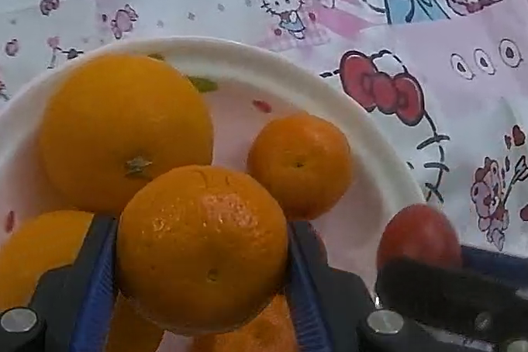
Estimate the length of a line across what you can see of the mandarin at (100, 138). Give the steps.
Physical span ≈ 6.1 cm
Opposite edges: (45, 169), (193, 86)
Span in the image = √((193 − 45)² + (169 − 86)²) = 170 px
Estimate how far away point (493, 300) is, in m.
0.102
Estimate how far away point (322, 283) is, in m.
0.090
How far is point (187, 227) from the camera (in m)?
0.100
